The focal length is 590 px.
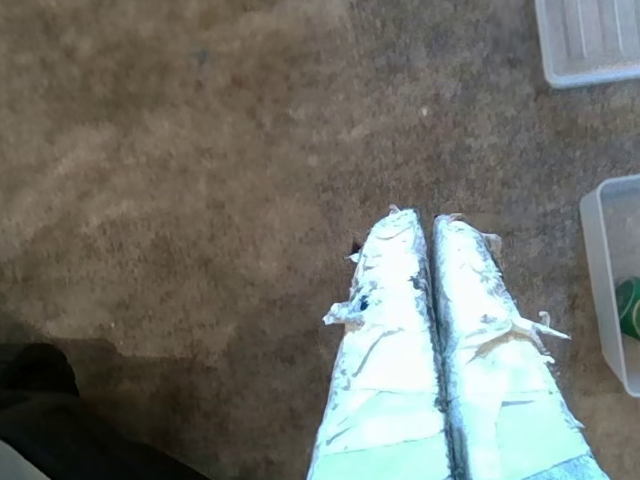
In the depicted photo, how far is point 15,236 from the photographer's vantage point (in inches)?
23.41

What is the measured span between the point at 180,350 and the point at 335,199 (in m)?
0.208

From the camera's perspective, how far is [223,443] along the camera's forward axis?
0.571 metres

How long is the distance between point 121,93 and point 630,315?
50.6 cm

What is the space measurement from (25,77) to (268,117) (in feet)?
0.776

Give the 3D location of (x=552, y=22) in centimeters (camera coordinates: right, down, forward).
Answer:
(21.3, -19.9, 52.6)

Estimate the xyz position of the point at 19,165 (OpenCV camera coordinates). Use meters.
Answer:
(-0.287, -0.070, 0.593)

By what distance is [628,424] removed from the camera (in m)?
0.520

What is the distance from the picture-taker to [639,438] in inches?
20.44

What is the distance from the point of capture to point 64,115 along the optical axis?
23.13 inches

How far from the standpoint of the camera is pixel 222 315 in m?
0.570

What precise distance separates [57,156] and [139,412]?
25.9 centimetres

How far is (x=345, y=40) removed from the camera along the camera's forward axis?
55.3cm

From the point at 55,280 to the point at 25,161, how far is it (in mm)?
118

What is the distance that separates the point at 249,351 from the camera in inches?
22.30

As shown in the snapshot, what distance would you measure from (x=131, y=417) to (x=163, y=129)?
280 millimetres

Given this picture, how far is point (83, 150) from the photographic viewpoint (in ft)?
1.920

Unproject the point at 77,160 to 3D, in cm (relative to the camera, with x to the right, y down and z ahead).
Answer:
(-23.0, -7.4, 58.6)
